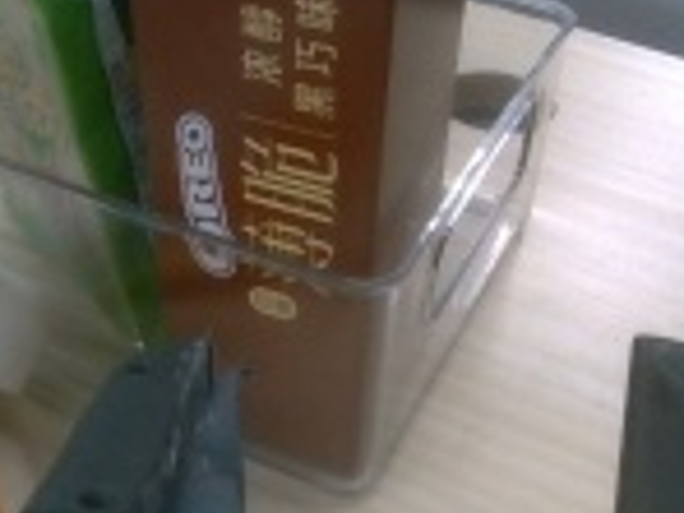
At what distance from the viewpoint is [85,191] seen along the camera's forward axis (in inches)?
9.20

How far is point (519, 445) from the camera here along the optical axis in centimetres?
28.8

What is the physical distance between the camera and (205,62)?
202 millimetres

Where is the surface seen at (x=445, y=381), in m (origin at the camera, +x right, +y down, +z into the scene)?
(0.032, 0.038, 0.306)

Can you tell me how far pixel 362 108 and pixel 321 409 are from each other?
0.090m

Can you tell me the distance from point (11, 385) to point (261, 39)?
0.098 meters

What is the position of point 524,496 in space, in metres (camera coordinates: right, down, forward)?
(0.050, 0.067, 0.274)

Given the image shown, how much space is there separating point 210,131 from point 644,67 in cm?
30.5

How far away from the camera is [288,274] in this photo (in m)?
0.222

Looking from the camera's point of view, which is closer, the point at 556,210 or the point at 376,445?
the point at 376,445

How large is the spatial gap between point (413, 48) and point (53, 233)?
10.6cm

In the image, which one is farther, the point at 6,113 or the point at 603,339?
the point at 603,339

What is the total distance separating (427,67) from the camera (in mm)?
212

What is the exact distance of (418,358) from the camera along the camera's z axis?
28.9 cm

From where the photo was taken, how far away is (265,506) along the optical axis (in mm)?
267

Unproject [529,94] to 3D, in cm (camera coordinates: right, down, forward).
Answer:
(5.4, -4.6, 29.5)

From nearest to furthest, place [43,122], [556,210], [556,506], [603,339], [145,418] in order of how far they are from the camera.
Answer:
1. [145,418]
2. [43,122]
3. [556,506]
4. [603,339]
5. [556,210]

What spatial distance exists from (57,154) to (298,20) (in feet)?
0.280

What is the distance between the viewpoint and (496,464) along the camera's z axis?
0.283 metres

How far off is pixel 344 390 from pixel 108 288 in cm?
6.7

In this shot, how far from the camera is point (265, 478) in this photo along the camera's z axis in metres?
0.275

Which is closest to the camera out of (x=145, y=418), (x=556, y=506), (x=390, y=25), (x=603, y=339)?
(x=145, y=418)

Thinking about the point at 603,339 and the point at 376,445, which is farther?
the point at 603,339
